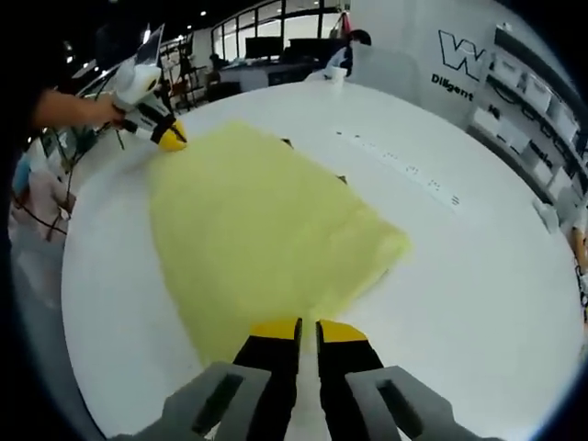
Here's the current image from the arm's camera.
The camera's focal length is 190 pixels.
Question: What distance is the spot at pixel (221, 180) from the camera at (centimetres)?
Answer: Roughly 22.1 centimetres.

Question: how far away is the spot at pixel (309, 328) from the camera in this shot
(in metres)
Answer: I'd estimate 0.122 metres.

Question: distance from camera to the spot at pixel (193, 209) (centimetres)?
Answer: The depth is 18.9 centimetres.

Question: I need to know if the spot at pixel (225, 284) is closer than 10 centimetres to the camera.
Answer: no

